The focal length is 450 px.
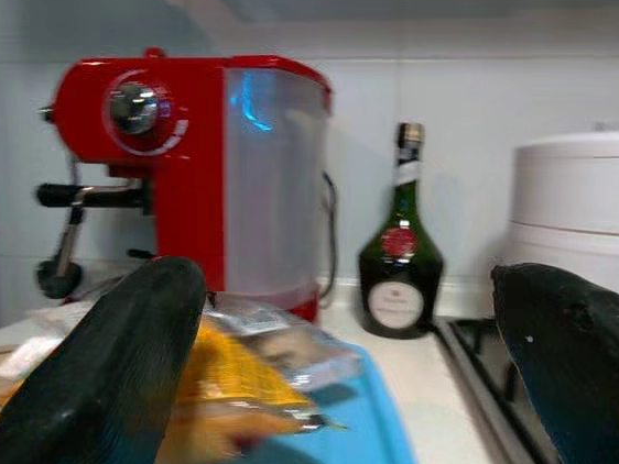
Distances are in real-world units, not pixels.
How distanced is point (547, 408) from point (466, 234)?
509 mm

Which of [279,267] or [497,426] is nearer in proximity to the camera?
[497,426]

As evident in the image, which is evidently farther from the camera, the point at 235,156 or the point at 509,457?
the point at 235,156

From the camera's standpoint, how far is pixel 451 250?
22.37 inches

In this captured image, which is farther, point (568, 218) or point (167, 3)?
point (167, 3)

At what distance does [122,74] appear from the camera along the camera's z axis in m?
0.38

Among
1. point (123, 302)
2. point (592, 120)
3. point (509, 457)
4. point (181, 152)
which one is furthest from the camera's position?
point (592, 120)

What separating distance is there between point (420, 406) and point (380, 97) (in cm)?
37.9

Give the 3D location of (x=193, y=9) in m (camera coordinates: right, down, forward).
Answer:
(-0.153, -0.294, 0.587)

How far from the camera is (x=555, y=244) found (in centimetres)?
36.1

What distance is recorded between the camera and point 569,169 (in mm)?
354

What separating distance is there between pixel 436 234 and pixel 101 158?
1.293ft

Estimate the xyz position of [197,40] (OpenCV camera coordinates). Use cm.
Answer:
(-14.8, -25.5, 59.0)

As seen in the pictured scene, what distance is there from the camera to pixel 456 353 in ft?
1.41

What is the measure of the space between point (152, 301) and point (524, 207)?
38.9 cm

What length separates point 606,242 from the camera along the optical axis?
13.15 inches

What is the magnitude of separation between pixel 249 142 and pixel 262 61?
0.07 metres

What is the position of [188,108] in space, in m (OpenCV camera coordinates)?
(-0.103, -0.106, 0.380)

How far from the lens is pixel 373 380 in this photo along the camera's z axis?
35.2 cm

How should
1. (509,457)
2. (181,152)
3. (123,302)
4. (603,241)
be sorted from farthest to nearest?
(181,152), (603,241), (509,457), (123,302)

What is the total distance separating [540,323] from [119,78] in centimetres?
39.5

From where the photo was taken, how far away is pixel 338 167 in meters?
0.57

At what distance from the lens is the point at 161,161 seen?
0.39 metres
